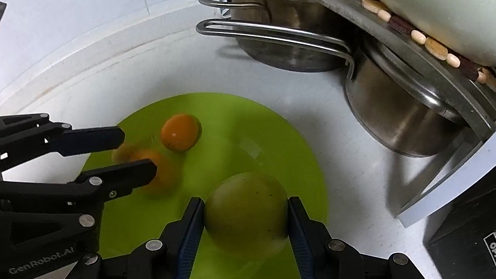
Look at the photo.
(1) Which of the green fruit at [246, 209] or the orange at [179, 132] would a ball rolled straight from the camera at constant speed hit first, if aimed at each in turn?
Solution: the green fruit
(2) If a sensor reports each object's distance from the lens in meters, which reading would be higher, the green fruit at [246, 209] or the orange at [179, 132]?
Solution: the orange
